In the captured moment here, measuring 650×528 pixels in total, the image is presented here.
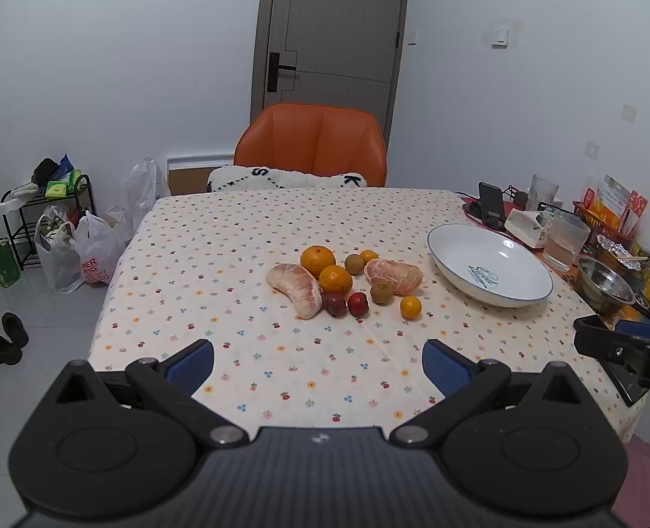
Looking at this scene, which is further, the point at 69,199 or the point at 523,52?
the point at 69,199

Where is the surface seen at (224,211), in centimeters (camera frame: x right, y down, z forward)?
(-18.0, -9.4, 54.3)

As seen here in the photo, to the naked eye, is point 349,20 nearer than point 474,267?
No

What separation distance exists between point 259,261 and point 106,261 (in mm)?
1330

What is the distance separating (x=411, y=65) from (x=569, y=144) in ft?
3.78

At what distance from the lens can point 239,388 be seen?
9.82 inches

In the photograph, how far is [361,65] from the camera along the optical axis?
1.64 metres

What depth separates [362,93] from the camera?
68.48 inches

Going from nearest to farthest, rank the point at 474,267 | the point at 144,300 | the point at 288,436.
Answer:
the point at 288,436, the point at 144,300, the point at 474,267

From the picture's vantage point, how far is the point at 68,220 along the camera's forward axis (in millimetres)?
1325

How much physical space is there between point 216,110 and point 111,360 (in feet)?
5.48

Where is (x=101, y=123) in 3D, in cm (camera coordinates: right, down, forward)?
(-126.2, -80.2, 133.1)

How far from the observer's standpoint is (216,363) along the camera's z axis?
268 mm

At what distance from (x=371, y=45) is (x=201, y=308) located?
1.90 meters

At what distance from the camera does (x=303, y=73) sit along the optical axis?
1573mm

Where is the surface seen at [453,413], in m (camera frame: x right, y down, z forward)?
(0.031, 0.035, 0.065)

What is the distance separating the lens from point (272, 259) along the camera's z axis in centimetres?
42.7

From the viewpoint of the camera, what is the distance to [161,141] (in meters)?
1.53

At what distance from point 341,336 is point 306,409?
9.6 cm

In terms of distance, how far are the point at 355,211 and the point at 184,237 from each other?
12.41 inches

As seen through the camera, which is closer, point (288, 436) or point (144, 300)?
point (288, 436)

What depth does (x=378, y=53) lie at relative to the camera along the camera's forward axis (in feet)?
5.29

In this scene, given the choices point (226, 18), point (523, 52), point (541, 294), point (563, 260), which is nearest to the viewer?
point (541, 294)
